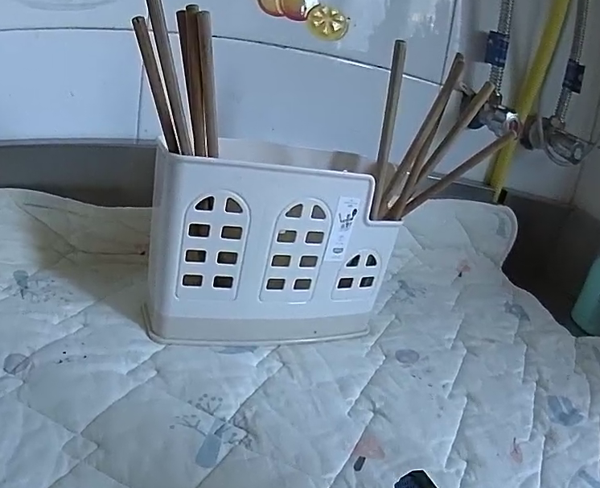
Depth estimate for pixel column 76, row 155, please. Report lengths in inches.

I'd say 16.5 in.

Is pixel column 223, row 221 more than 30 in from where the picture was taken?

No.

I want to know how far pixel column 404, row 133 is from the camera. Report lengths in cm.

56.8 cm, roughly.

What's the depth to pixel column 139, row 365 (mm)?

Looks like 322 mm.

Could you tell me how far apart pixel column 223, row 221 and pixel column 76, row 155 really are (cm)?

Just about 18.7 cm.

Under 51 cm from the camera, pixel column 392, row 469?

Yes.

